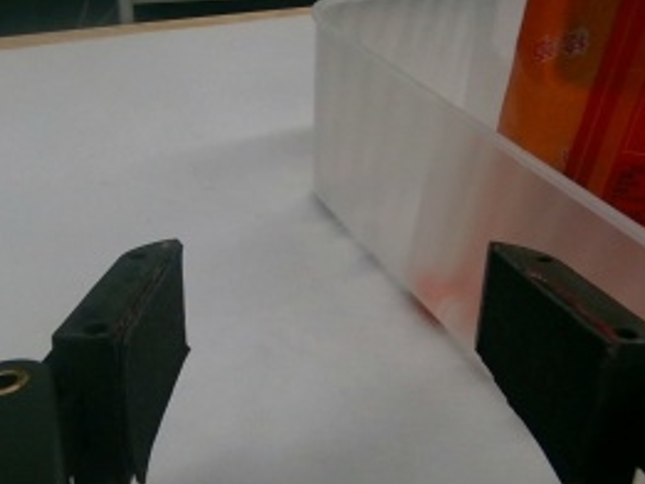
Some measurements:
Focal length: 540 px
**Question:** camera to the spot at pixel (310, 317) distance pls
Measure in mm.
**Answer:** 221 millimetres.

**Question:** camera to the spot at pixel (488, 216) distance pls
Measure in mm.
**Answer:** 174 millimetres.

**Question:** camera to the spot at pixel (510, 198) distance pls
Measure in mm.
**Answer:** 164 millimetres.

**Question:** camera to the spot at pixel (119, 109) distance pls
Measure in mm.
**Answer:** 321 millimetres.

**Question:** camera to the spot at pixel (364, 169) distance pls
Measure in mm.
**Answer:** 228 millimetres.

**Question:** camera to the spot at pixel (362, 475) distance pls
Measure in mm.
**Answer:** 175 millimetres.

